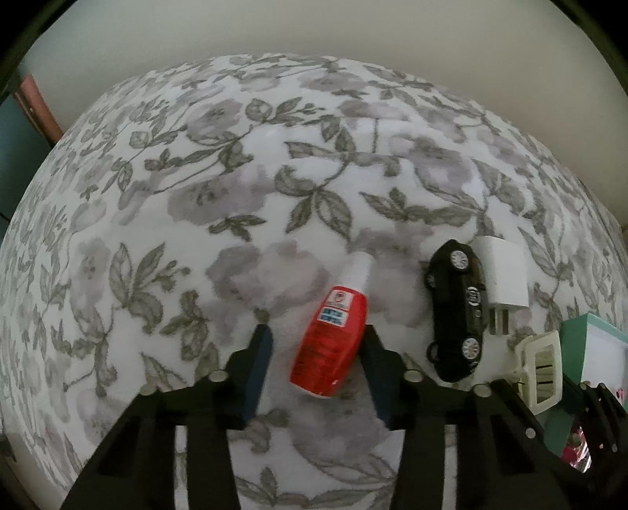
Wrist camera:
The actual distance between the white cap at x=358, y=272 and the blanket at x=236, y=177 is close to 103 mm.
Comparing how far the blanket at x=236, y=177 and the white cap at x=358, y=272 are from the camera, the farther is the blanket.
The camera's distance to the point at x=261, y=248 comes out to 140 mm.
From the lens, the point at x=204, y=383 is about 73 mm away.
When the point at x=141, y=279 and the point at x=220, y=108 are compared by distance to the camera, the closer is the point at x=141, y=279.
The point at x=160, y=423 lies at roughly 54 mm from the camera.
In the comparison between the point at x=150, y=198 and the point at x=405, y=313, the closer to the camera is the point at x=405, y=313.
